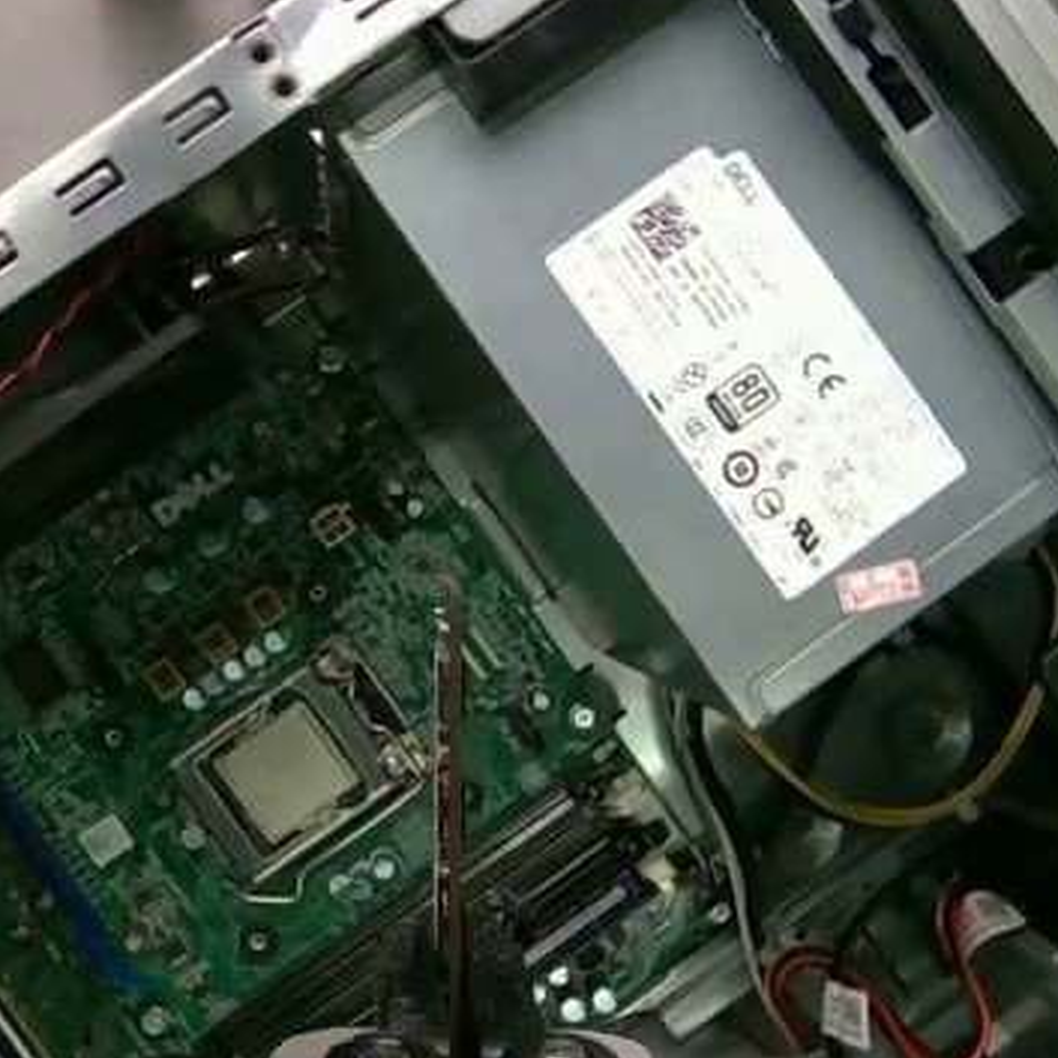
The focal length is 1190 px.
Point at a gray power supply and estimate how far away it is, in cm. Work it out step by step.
Position in the image: (699, 352)
Edge pixels: (531, 109), (890, 630)
Apparent size = √((890 - 531)² + (630 - 109)²) = 633 px
Physical size ≈ 11.7 cm
Distance = focal length · physical size / apparent size = 1190 · 11.7 / 633 = 22.0 cm
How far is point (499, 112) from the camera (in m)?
0.22
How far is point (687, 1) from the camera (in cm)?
21.9
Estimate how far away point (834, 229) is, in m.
0.22
